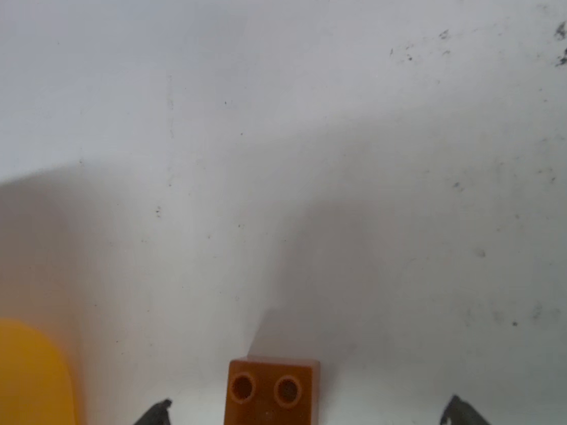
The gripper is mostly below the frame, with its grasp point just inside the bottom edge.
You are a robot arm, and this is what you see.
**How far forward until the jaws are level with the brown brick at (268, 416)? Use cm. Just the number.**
1.7

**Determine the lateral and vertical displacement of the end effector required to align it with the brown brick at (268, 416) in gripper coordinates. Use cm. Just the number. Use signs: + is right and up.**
[-1.5, -2.1]

